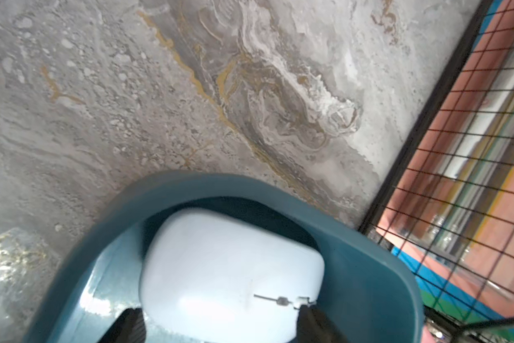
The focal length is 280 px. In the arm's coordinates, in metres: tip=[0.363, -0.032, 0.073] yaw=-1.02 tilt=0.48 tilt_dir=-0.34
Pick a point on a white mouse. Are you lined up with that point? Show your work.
White mouse: at (230, 283)
Spot straight below the gripper: (191, 261)
Gap right in the image ≈ 0.018 m
Gap up in the image ≈ -0.012 m
Image right, in the arm's axes = (cos(yaw), sin(yaw)) = (cos(-1.02), sin(-1.02)) = (0.523, -0.852)
Image up, in the arm's axes = (-sin(yaw), cos(yaw)) = (0.852, 0.523)
Move = gap right × image right + gap up × image up = 0.018 × (0.523, -0.852) + (-0.012) × (0.852, 0.523) = (-0.001, -0.022) m
New position = tip + move = (0.363, -0.032) + (-0.001, -0.022) = (0.362, -0.054) m
Distance to move = √((-0.001)² + (-0.022)²) = 0.022 m
Lined up (within 0.02 m)? 0.022 ≥ 0.02, so no
